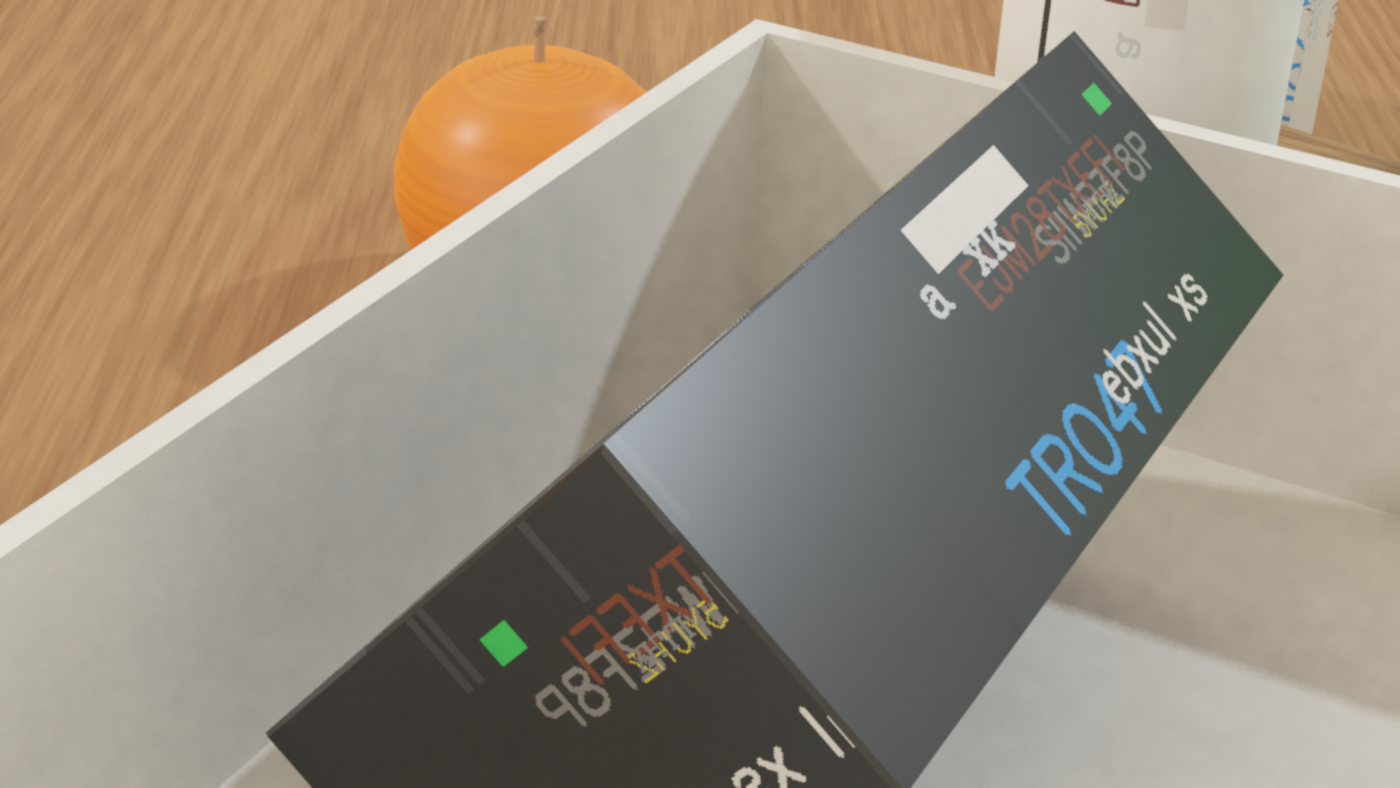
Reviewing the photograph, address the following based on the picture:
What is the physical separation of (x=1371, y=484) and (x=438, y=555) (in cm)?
19.5

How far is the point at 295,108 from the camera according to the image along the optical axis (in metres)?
0.648

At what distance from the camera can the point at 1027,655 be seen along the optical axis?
0.441 meters

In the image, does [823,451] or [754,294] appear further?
[754,294]

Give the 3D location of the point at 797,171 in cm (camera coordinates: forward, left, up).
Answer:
(52.4, -2.2, 5.0)

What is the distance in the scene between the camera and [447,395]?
431 millimetres

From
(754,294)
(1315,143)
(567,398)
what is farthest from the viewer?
(1315,143)

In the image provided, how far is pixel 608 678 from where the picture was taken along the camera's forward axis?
1.025ft

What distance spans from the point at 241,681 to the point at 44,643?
0.183 feet

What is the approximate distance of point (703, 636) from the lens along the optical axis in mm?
301

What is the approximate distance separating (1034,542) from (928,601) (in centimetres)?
2.8

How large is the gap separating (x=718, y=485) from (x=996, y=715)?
0.456ft

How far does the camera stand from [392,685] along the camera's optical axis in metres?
0.334

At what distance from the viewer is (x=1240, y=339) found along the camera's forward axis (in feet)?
1.605

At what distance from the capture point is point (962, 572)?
326 mm

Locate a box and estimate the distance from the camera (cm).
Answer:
(830, 486), 31.8 cm

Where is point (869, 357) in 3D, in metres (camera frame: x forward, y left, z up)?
(0.338, -0.024, 0.005)

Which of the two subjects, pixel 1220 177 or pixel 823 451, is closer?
pixel 823 451
